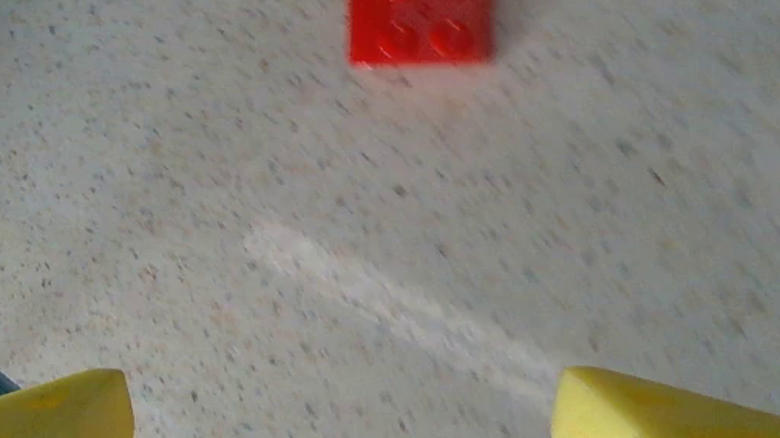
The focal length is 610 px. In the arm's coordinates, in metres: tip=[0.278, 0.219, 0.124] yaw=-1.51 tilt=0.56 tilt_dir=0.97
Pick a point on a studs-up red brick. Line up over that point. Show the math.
Studs-up red brick: at (419, 10)
Spot straight below the gripper: (495, 240)
Offset right in the picture ≈ -0.019 m
Offset up in the picture ≈ 0.070 m
Picture right, in the arm's axes = (cos(yaw), sin(yaw)) = (cos(-1.51), sin(-1.51)) = (0.061, -0.998)
Picture up, in the arm's axes = (-sin(yaw), cos(yaw)) = (0.998, 0.061)
Move = offset right × picture right + offset up × picture up = -0.019 × (0.061, -0.998) + 0.070 × (0.998, 0.061) = (0.069, 0.023) m
Target = tip + move = (0.278, 0.219) + (0.069, 0.023) = (0.347, 0.242) m
Distance to move = √(0.069² + 0.023²) = 0.073 m
Lined up already (within 0.02 m)? 0.073 ≥ 0.02, so no
